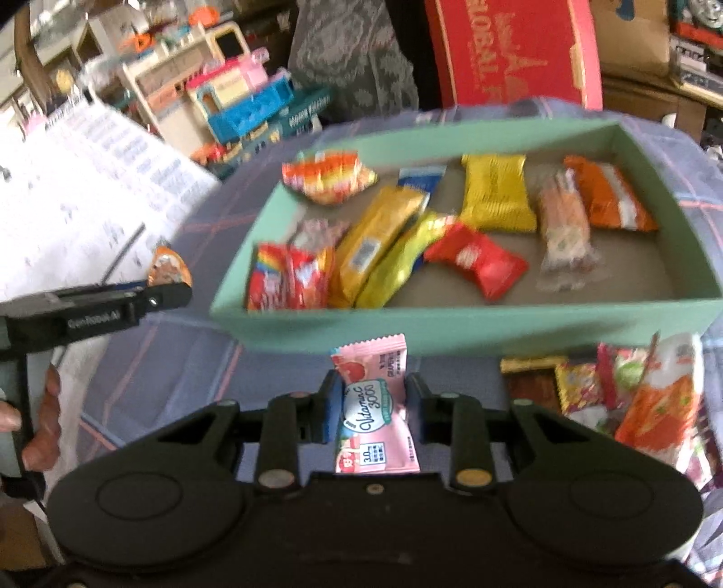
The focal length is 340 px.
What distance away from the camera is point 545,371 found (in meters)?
0.198

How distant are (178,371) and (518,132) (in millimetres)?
440

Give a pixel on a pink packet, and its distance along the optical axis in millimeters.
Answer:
[374,407], 131 millimeters

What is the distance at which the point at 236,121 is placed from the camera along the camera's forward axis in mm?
790

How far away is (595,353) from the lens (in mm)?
188

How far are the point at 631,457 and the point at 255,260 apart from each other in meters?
0.319

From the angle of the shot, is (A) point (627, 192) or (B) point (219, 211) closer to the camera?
(A) point (627, 192)

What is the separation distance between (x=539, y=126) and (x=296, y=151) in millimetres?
398

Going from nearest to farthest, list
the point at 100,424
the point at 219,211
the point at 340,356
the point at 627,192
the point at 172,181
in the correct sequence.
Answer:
the point at 340,356, the point at 627,192, the point at 100,424, the point at 219,211, the point at 172,181

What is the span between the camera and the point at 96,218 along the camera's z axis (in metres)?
0.455

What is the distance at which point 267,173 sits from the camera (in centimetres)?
51.4

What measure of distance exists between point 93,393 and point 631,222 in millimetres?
638

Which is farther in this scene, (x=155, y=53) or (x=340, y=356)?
(x=155, y=53)

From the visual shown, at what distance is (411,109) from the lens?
0.934 meters

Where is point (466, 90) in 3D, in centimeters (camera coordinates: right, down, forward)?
(18.9, -42.7, 57.6)

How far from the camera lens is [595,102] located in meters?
0.476

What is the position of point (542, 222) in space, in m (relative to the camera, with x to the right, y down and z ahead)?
(0.139, -0.063, 0.249)

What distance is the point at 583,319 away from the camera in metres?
0.166
